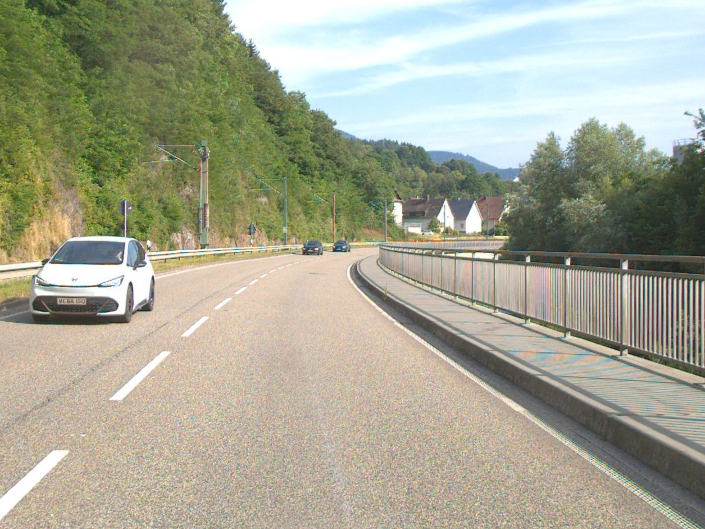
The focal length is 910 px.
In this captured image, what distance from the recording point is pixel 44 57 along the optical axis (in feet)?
198

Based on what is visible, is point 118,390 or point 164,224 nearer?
point 118,390

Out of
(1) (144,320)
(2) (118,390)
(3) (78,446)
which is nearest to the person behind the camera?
(3) (78,446)

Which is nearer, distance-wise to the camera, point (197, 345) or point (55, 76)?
point (197, 345)

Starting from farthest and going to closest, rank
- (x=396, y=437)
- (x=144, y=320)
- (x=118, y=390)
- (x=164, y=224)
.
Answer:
(x=164, y=224) > (x=144, y=320) > (x=118, y=390) > (x=396, y=437)

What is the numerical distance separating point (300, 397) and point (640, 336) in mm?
4420

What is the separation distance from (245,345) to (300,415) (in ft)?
18.0

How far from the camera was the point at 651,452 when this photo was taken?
681 centimetres

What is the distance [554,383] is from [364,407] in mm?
2014

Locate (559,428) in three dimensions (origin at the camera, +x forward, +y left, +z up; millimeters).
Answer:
(7855, -1761, -1323)

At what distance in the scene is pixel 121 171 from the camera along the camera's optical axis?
6985 cm

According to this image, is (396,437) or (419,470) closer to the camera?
(419,470)

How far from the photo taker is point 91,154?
65648mm

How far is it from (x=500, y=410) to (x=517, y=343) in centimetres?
425

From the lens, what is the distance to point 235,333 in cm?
1522

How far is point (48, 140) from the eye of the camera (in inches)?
2041

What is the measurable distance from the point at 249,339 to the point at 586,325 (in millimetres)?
5105

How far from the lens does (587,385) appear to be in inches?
353

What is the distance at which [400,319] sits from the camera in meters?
18.9

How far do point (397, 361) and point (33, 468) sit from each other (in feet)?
21.8

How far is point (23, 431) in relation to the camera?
713 centimetres

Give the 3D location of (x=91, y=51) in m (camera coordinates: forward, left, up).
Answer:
(74.06, 21.70, 16.86)

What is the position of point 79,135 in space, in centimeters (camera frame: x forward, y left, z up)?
(5966, 1826, 819)
